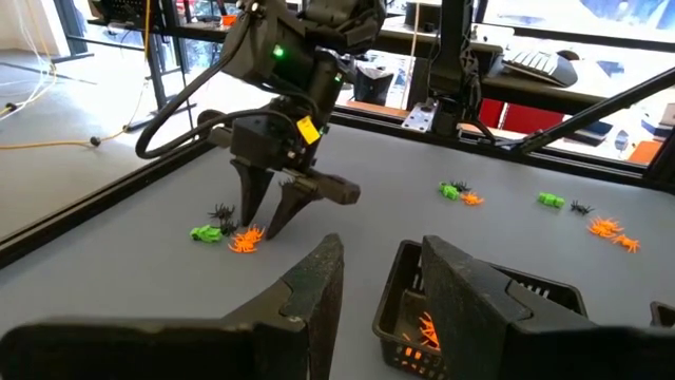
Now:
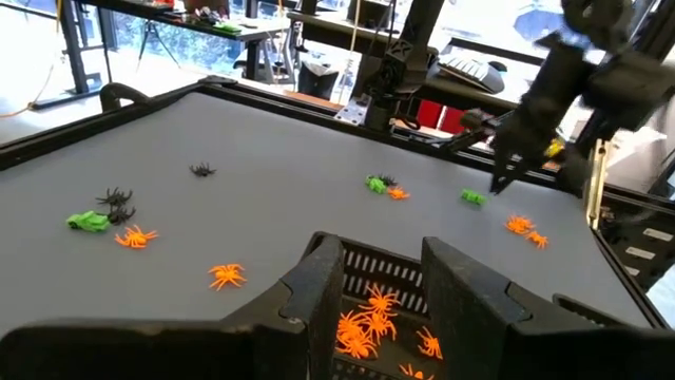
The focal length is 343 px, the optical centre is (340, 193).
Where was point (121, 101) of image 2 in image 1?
[215, 125]
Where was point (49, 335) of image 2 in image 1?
on the gripper
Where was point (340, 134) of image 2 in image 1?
[407, 142]
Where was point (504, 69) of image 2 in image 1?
[576, 57]
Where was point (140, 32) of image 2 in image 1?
[206, 52]
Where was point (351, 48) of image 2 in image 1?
[412, 53]
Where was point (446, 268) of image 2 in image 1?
on the gripper
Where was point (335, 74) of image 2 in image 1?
[390, 76]
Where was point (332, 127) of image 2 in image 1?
[399, 135]
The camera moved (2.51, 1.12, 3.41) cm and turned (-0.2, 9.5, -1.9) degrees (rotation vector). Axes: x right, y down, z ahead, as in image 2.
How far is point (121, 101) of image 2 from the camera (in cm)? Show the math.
In image 1: (215, 125)
Lens distortion: small
Corrected for the turn = (215, 125) rotated by (0.2, -9.5, 1.9) degrees = (148, 113)
Shift in x = 148 − 121 = 27 px
Pixels from centre = 148 − 340 = -192 px
Depth = (focal length × move right − pixels from centre × move ahead) ÷ shift = (343 × 2.51 − (-192) × 3.41) ÷ 27 = (860.93 − (-654.72)) ÷ 27 = 1515.65 ÷ 27 = 56.1 cm
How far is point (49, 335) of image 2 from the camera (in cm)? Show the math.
In image 1: it moves with the camera, so can't triangulate
Depth by eye ≈ 3.6 cm
